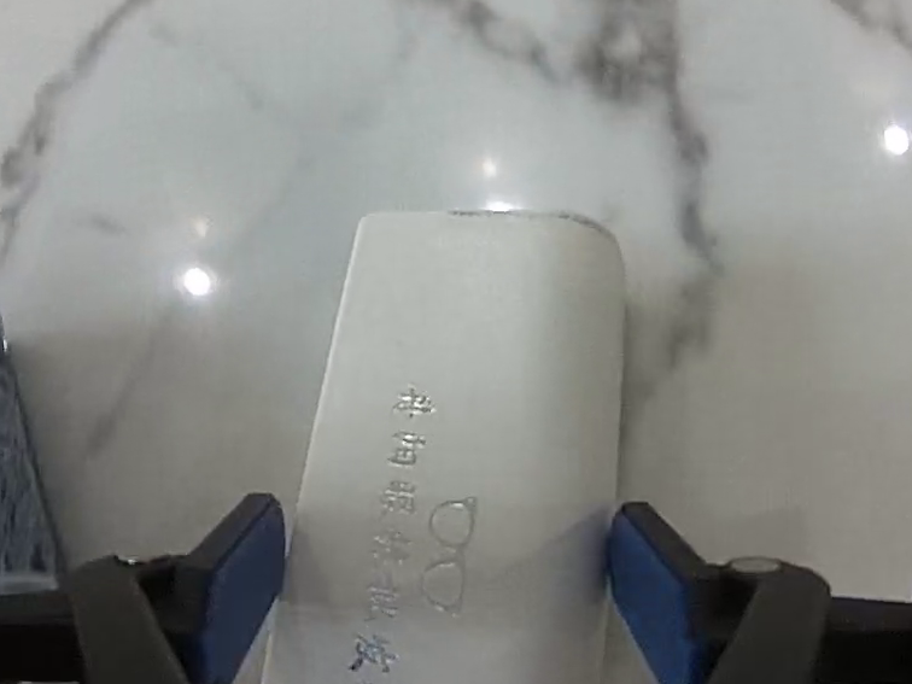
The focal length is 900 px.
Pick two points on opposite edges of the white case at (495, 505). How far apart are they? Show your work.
True span ≈ 4.4 cm
Endpoints: (301, 490), (609, 514)
Apparent span = √((609 − 301)² + (514 − 490)²) = 309 px
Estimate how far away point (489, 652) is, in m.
0.113
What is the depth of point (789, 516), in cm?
15.6
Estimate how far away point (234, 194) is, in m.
0.226
